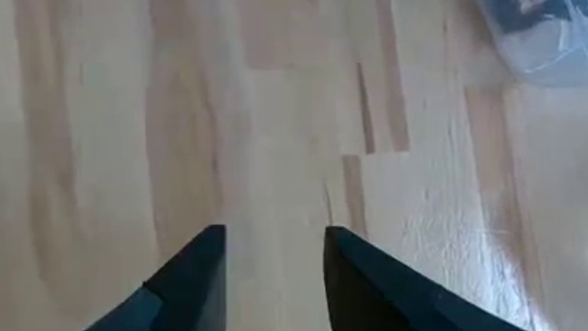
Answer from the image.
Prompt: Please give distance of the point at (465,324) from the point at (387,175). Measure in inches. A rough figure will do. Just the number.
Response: 7

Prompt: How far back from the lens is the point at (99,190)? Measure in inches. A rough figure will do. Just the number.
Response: 7

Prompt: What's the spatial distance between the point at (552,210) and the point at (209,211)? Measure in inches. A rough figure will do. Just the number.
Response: 8

